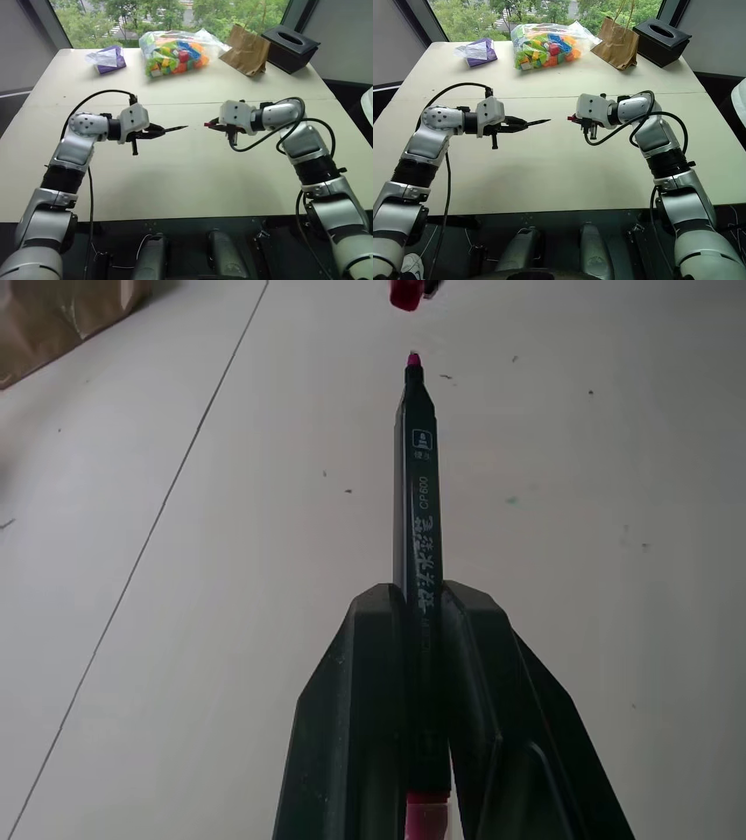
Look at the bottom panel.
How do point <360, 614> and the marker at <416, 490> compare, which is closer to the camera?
Point <360, 614> is closest.

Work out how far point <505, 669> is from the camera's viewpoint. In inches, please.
Point <505, 669> sits about 2.6 in away.

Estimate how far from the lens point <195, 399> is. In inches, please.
About 12.4 in from the camera.

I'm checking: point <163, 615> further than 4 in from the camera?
Yep.

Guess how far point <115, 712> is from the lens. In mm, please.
Maybe 207 mm.

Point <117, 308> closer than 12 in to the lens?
Nope.

